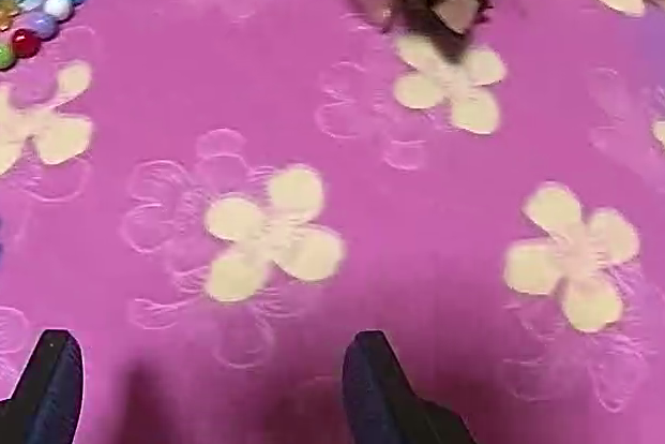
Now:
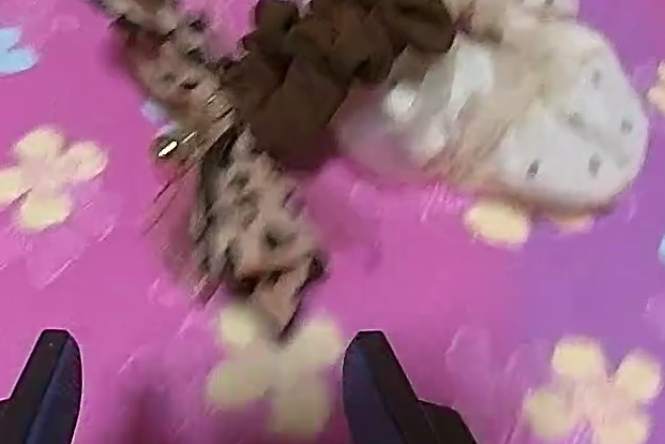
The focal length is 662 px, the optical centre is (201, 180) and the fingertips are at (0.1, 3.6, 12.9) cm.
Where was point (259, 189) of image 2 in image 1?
out of view
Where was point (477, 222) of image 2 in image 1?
out of view
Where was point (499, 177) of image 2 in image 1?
out of view
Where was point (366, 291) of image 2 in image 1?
[520, 35]
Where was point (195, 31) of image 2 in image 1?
out of view
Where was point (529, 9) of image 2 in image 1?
out of view
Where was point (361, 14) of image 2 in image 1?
out of view
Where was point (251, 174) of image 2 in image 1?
out of view
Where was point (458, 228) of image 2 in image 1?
[587, 0]
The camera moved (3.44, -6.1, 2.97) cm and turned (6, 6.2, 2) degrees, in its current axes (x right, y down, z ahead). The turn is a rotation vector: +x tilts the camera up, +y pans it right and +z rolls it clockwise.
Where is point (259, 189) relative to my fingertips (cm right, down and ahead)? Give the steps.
In image 1: out of view, so can't triangulate
Estimated depth ≈ 16.8 cm
Right of the camera = (x - centre x) · depth / focal length = (259 - 201) · 16.8 / 662 = 1.5 cm
Down from the camera = (y - centre y) · depth / focal length = (189 - 180) · 16.8 / 662 = 0.2 cm
Offset = (right, down, depth) - fingertips = (1.5, 0.2, 16.8) - (0.1, 3.6, 12.9) = (1.4, -3.4, 3.9) cm
Between the fingers? no
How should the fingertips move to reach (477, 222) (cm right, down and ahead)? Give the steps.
In image 1: out of view, so can't triangulate
Estimated depth ≈ 19.0 cm
Right of the camera ≈ 8.4 cm
Down from the camera ≈ 1.3 cm
Offset = (right, down, depth) - fingertips = (8.4, 1.3, 19.0) - (0.1, 3.6, 12.9) = (8.3, -2.3, 6.1) cm
Between the fingers? no
